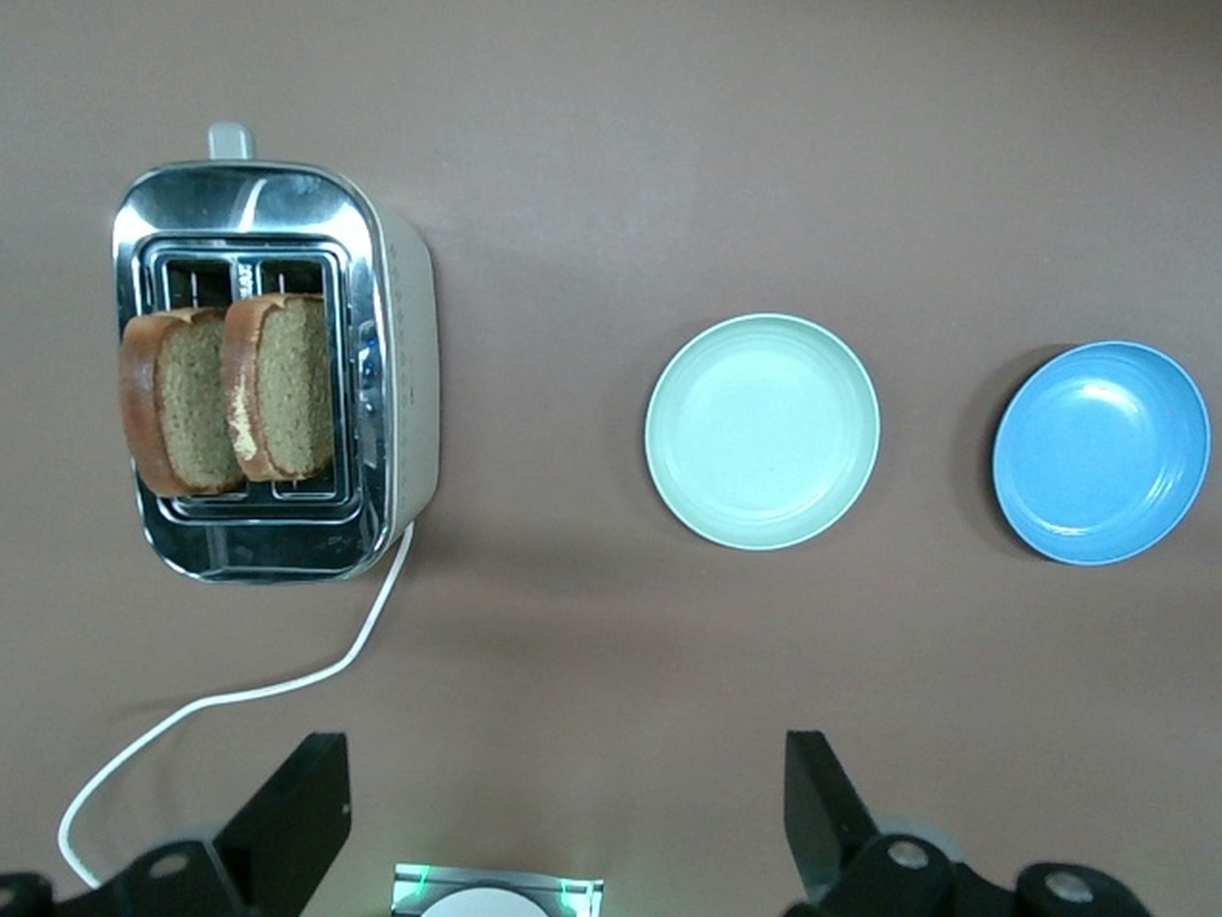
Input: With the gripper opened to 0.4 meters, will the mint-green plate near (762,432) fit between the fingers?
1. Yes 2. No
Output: 1. Yes
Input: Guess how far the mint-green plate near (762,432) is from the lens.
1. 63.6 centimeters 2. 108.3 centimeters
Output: 1. 63.6 centimeters
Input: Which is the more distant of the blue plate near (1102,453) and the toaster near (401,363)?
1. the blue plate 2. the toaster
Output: 1. the blue plate
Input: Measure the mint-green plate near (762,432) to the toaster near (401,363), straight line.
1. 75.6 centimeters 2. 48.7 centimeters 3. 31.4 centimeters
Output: 3. 31.4 centimeters
